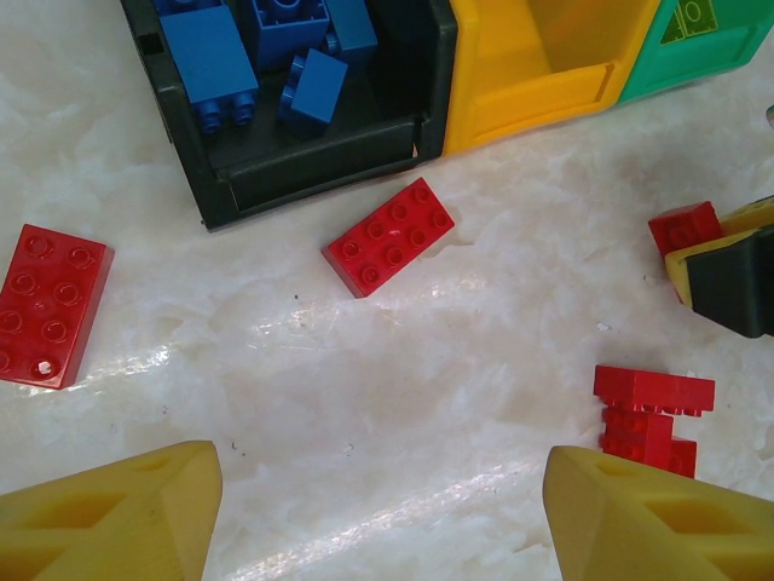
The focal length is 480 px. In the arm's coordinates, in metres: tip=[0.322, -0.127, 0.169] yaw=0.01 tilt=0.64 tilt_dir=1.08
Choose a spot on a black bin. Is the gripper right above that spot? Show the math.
Black bin: pixel (315, 157)
Spot straight below the gripper: (278, 389)
Error right in the image: about 0.006 m
Error up in the image: about 0.105 m
Image right, in the arm's axes = (cos(yaw), sin(yaw)) = (cos(0.01), sin(0.01)) = (1.000, 0.010)
Image up, in the arm's axes = (-sin(yaw), cos(yaw)) = (-0.010, 1.000)
Move = error right * image right + error up * image up = 0.006 * (1.000, 0.010) + 0.105 * (-0.010, 1.000) = (0.005, 0.105) m
New position = tip + move = (0.322, -0.127) + (0.005, 0.105) = (0.327, -0.022) m
Length of the move = sqrt(0.005^2 + 0.105^2) = 0.105 m
Lined up (within 0.02 m)? 0.105 >= 0.02, so no
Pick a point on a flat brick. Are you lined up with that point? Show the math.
Flat brick: pixel (390, 236)
Spot straight below the gripper: (278, 389)
Error right in the image: about 0.050 m
Error up in the image: about 0.078 m
Image right, in the arm's axes = (cos(yaw), sin(yaw)) = (cos(0.01), sin(0.01)) = (1.000, 0.010)
Image up, in the arm's axes = (-sin(yaw), cos(yaw)) = (-0.010, 1.000)
Move = error right * image right + error up * image up = 0.050 * (1.000, 0.010) + 0.078 * (-0.010, 1.000) = (0.049, 0.079) m
New position = tip + move = (0.322, -0.127) + (0.049, 0.079) = (0.371, -0.048) m
Length of the move = sqrt(0.049^2 + 0.079^2) = 0.093 m
Lined up (within 0.02 m)? 0.093 >= 0.02, so no
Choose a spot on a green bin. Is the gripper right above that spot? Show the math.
Green bin: pixel (712, 61)
Spot straight below the gripper: (278, 389)
Error right in the image: about 0.260 m
Error up in the image: about 0.203 m
Image right, in the arm's axes = (cos(yaw), sin(yaw)) = (cos(0.01), sin(0.01)) = (1.000, 0.010)
Image up, in the arm's axes = (-sin(yaw), cos(yaw)) = (-0.010, 1.000)
Move = error right * image right + error up * image up = 0.260 * (1.000, 0.010) + 0.203 * (-0.010, 1.000) = (0.258, 0.206) m
New position = tip + move = (0.322, -0.127) + (0.258, 0.206) = (0.580, 0.079) m
Length of the move = sqrt(0.258^2 + 0.206^2) = 0.330 m
Lined up (within 0.02 m)? 0.330 >= 0.02, so no
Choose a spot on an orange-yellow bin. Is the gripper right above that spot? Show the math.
Orange-yellow bin: pixel (520, 91)
Spot straight below the gripper: (278, 389)
Error right in the image: about 0.109 m
Error up in the image: about 0.151 m
Image right, in the arm's axes = (cos(yaw), sin(yaw)) = (cos(0.01), sin(0.01)) = (1.000, 0.010)
Image up, in the arm's axes = (-sin(yaw), cos(yaw)) = (-0.010, 1.000)
Move = error right * image right + error up * image up = 0.109 * (1.000, 0.010) + 0.151 * (-0.010, 1.000) = (0.107, 0.152) m
New position = tip + move = (0.322, -0.127) + (0.107, 0.152) = (0.429, 0.025) m
Length of the move = sqrt(0.107^2 + 0.152^2) = 0.186 m
Lined up (within 0.02 m)? 0.186 >= 0.02, so no
